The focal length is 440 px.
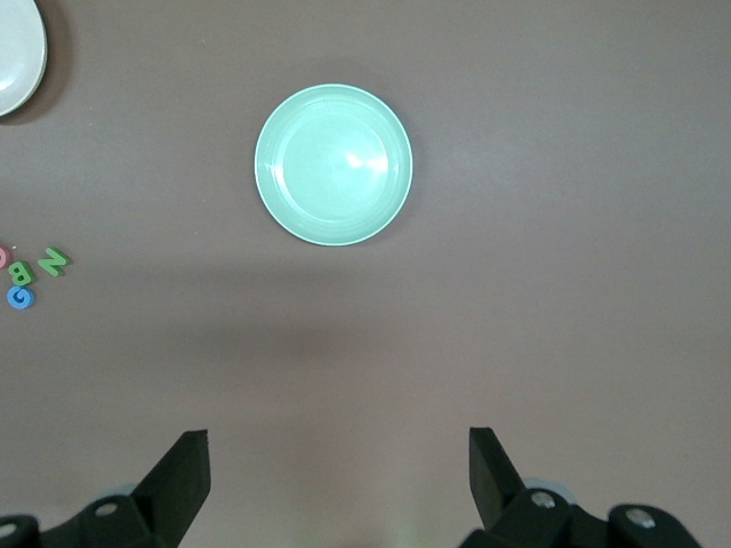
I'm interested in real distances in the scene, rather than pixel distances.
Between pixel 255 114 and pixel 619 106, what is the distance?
0.463 metres

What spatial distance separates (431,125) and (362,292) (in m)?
0.236

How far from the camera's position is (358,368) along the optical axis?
61.5 cm

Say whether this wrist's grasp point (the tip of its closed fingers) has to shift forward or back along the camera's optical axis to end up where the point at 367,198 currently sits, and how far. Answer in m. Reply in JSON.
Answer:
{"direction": "forward", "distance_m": 0.411}

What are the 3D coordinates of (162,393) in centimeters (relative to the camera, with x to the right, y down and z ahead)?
(-29.4, 16.8, 62.9)

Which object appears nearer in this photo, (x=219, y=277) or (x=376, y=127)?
(x=376, y=127)

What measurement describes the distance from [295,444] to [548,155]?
1.725 feet

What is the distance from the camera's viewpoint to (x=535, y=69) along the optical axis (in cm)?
54.9

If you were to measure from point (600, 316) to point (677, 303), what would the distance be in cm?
10.4

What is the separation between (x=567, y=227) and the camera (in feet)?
1.896

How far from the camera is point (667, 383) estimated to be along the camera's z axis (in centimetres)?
60.6

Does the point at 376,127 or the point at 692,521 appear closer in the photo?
the point at 376,127

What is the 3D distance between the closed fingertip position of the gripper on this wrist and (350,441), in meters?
0.501

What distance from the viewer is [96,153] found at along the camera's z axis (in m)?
0.580

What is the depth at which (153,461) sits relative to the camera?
2.116ft

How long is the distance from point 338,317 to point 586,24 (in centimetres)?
48.5

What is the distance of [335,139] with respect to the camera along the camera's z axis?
566mm

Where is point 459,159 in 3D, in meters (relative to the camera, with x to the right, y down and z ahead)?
(0.118, -0.150, 0.569)

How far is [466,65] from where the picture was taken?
0.551 metres

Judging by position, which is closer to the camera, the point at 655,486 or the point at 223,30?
the point at 223,30

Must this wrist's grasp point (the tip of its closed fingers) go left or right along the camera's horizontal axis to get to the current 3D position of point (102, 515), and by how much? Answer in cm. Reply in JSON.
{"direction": "left", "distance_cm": 5.0}

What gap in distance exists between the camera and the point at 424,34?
54.7 centimetres

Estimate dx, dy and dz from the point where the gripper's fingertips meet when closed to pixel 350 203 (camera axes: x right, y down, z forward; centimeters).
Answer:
(-1.3, -15.4, 41.3)

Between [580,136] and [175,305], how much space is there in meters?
0.583

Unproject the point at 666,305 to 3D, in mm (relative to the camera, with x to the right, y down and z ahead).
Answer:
(402, 40, 590)
